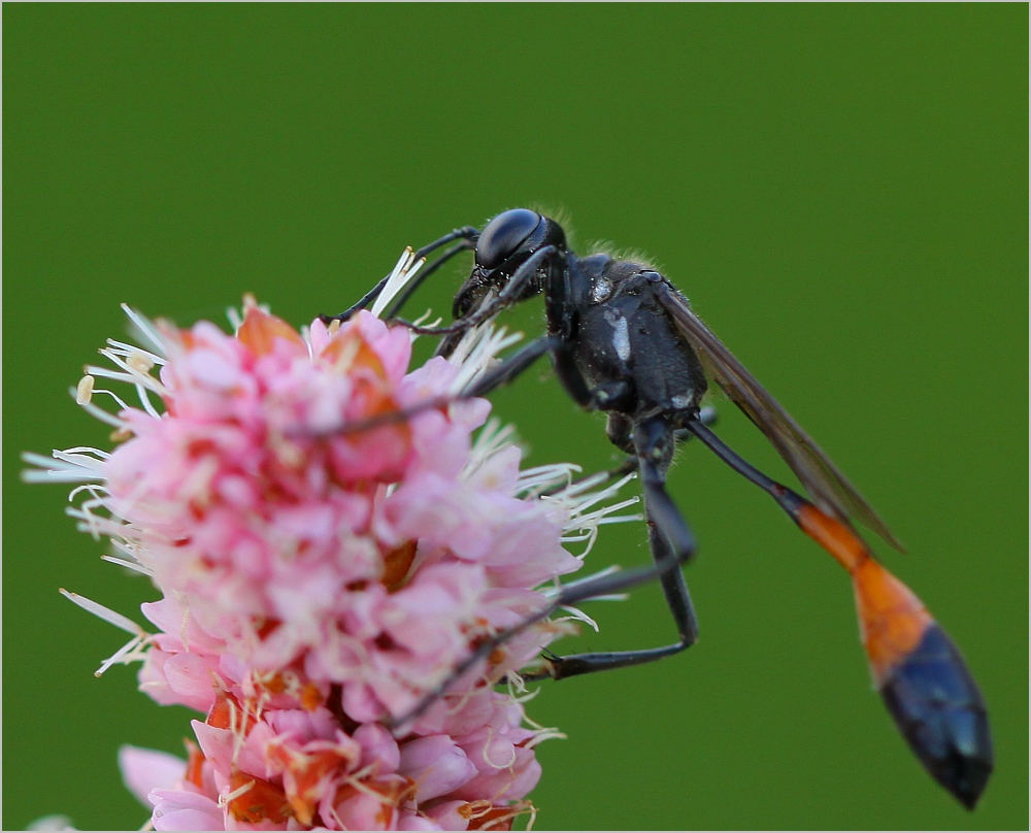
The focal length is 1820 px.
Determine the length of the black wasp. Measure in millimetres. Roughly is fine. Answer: 18 mm end to end.
